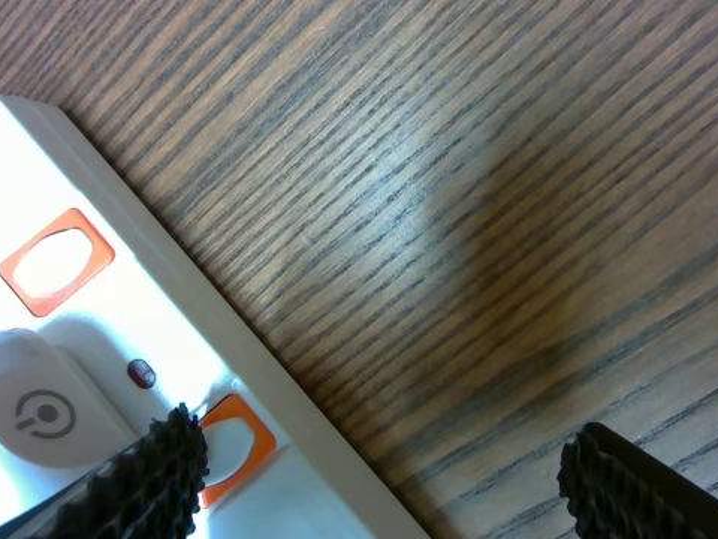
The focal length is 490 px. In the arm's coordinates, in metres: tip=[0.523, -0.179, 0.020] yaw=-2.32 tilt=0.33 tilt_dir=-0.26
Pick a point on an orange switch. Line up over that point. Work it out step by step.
Orange switch: at (231, 446)
Going straight down, the gripper lands at: (415, 391)
Error right in the image ≈ -0.038 m
Error up in the image ≈ -0.006 m
Image right, in the arm's axes = (cos(yaw), sin(yaw)) = (cos(-2.32), sin(-2.32)) = (-0.681, -0.732)
Image up, in the arm's axes = (-sin(yaw), cos(yaw)) = (0.732, -0.681)
Move = error right × image right + error up × image up = -0.038 × (-0.681, -0.732) + (-0.006) × (0.732, -0.681) = (0.021, 0.032) m
New position = tip + move = (0.523, -0.179) + (0.021, 0.032) = (0.544, -0.147) m
Distance to move = √(0.021² + 0.032²) = 0.038 m
Lined up to begin with (within 0.02 m)? 0.038 ≥ 0.02, so no
